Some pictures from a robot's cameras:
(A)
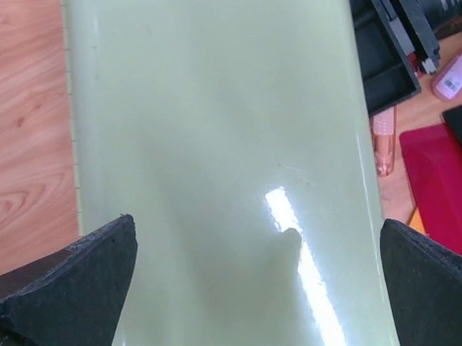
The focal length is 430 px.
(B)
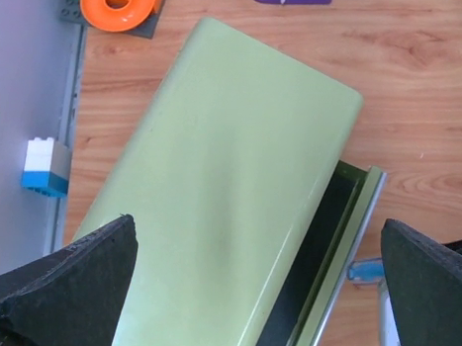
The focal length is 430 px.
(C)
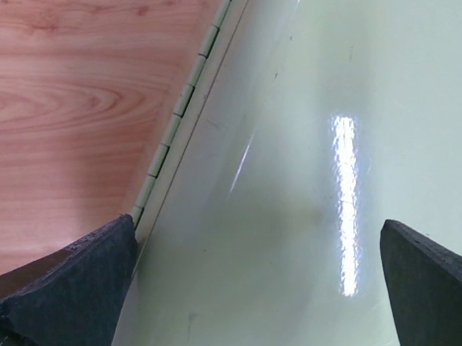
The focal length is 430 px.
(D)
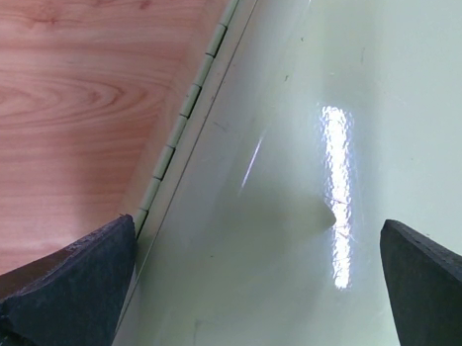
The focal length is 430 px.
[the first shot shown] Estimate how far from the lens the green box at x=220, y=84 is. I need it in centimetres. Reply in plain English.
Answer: Looks like 21.7cm.
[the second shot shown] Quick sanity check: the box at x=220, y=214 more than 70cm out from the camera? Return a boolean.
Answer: False
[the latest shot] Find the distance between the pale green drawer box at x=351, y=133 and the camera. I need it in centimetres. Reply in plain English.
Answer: Depth: 15.5cm.
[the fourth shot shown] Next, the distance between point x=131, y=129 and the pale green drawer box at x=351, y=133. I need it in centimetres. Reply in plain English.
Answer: 20.8cm or so.
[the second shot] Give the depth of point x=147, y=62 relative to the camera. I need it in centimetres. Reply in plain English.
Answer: I'd estimate 56.0cm.
